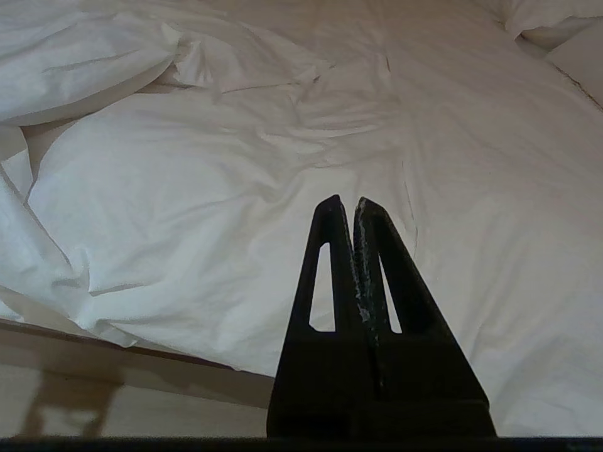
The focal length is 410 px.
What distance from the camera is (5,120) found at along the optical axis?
0.428 meters

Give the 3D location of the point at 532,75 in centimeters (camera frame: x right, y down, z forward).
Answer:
(46.6, -30.3, 78.2)

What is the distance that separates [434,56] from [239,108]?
19.54 inches

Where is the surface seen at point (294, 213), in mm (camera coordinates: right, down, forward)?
(-7, -15, 471)

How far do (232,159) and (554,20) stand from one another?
1.029 m

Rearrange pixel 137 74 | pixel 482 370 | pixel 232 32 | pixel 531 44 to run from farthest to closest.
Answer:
pixel 531 44 → pixel 232 32 → pixel 137 74 → pixel 482 370

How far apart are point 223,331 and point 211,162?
0.197m

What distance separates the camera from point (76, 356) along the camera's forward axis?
2.427 feet

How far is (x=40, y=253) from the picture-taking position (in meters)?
0.420

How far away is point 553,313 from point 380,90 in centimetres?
52.1

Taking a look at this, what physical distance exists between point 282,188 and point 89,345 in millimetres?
452

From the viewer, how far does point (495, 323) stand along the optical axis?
0.413m

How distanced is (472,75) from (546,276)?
48.7 cm

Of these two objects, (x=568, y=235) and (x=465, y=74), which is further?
(x=465, y=74)

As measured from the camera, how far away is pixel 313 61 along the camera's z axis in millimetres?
813

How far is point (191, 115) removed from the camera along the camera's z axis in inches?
21.69

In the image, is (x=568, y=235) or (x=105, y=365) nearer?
(x=568, y=235)

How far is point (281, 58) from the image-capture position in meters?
0.792

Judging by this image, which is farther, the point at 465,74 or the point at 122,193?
the point at 465,74

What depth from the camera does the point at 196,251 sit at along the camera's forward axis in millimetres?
447

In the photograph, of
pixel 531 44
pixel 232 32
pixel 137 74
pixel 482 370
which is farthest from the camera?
pixel 531 44

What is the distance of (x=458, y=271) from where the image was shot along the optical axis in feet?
1.454

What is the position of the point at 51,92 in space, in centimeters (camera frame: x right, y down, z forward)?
(-26.7, -14.3, 44.5)
